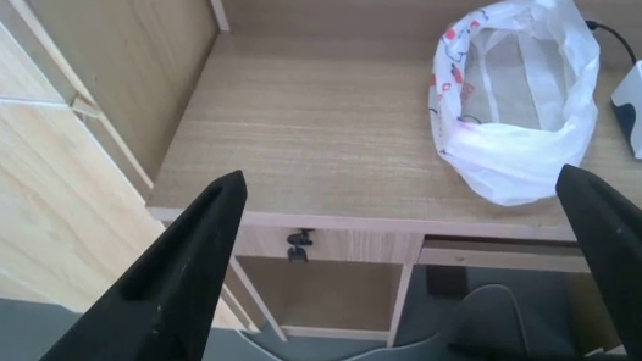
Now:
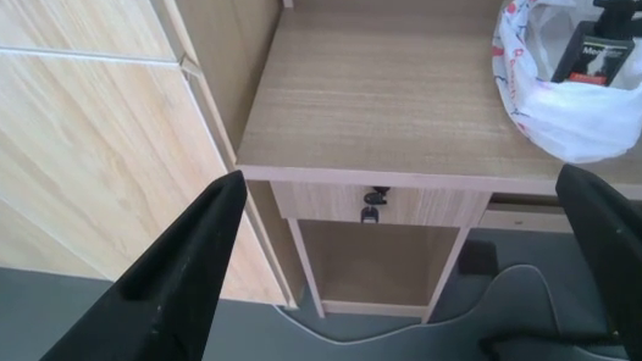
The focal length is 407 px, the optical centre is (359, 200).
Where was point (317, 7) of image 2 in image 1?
[256, 31]
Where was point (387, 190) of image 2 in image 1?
[311, 232]
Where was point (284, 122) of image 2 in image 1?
[204, 158]
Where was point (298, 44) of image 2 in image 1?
[230, 71]
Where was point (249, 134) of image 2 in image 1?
[165, 173]
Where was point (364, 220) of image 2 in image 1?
[292, 259]
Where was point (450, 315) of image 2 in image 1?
[415, 338]
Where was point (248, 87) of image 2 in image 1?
[173, 118]
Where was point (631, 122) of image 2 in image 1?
[561, 163]
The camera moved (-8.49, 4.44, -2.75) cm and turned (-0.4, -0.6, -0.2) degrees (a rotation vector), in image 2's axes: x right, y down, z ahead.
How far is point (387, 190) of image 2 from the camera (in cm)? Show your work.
Same point in image 1: (311, 232)
Lens distortion: small
Corrected for the turn = (311, 232) rotated by (0.4, 0.6, 0.2) degrees = (315, 229)
Parallax in x = 315 - 387 = -72 px
Pixels from centre = 315 - 359 = -44 px
Depth = (focal length * move right - pixels from centre * move ahead) / parallax = (407 * (-8.49) - (-44) * (-2.75)) / (-72) = (-3455.43 - 121) / (-72) = -3576.43 / (-72) = 49.7 cm
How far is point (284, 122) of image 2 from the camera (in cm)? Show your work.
Same point in image 1: (204, 158)
Lens distortion: small
Corrected for the turn = (204, 158) rotated by (0.4, 0.6, 0.2) degrees = (209, 155)
Parallax in x = 209 - 284 = -75 px
Pixels from centre = 209 - 359 = -150 px
Depth = (focal length * move right - pixels from centre * move ahead) / parallax = (407 * (-8.49) - (-150) * (-2.75)) / (-75) = (-3455.43 - 412.5) / (-75) = -3867.93 / (-75) = 51.6 cm
